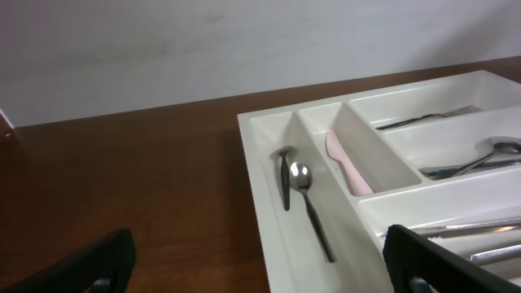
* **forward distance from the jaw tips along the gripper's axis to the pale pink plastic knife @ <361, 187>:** 20 centimeters
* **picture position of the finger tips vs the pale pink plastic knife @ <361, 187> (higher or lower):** lower
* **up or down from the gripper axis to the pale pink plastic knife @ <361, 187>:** down
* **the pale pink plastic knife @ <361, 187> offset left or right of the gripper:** right 12 centimeters
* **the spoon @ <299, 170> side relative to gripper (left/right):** right
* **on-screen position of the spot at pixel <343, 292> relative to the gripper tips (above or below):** below
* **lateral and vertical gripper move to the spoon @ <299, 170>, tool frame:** right 5 centimeters, then down 10 centimeters
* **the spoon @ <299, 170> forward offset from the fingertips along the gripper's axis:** 22 centimeters
